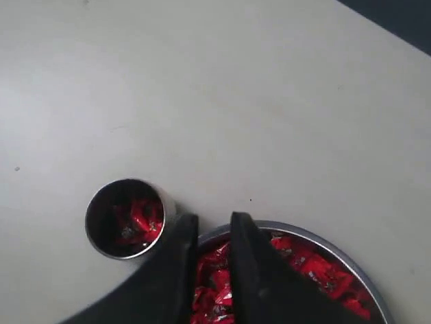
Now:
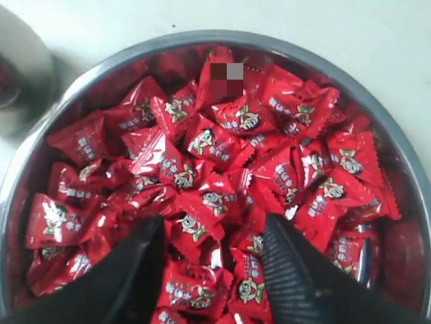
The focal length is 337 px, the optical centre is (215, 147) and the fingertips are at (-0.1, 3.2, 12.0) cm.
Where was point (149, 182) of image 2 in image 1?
[223, 309]
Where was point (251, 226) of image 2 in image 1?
out of view
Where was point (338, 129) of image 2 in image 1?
[348, 296]
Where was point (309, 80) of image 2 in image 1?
[335, 265]
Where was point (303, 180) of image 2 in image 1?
out of view
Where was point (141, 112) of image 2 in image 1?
[225, 260]
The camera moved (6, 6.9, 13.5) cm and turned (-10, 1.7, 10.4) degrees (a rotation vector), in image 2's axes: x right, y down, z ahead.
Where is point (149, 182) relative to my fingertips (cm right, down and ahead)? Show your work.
In image 1: (223, 309)
Lens distortion: small
Corrected for the turn = (223, 309) rotated by (10, -1.7, -10.4) degrees = (235, 239)
Shift in x = 235 - 149 = 86 px
Pixels from centre = 235 - 215 = 20 px
Depth = (focal length × move right - pixels from centre × move ahead) / shift = (337 × 6 - 20 × 13.5) / 86 = (2022 - 270) / 86 = 1752 / 86 = 20.4 cm
Right of the camera = (x - centre x) × depth / focal length = (149 - 215) × 20.4 / 337 = -4.0 cm
Down from the camera = (y - centre y) × depth / focal length = (182 - 147) × 20.4 / 337 = 2.1 cm
Offset = (right, down, depth) - fingertips = (-4.0, 2.1, 20.4) - (-0.1, 3.2, 12.0) = (-3.9, -1.1, 8.4) cm
Between the fingers? no
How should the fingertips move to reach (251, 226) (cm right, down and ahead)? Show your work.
In image 1: out of view, so can't triangulate
Depth by eye ≈ 19.2 cm
Right of the camera = (x - centre x) × depth / focal length = (251 - 215) × 19.2 / 337 = 2.1 cm
Down from the camera = (y - centre y) × depth / focal length = (226 - 147) × 19.2 / 337 = 4.5 cm
Offset = (right, down, depth) - fingertips = (2.1, 4.5, 19.2) - (-0.1, 3.2, 12.0) = (2.2, 1.3, 7.2) cm
Between the fingers? no
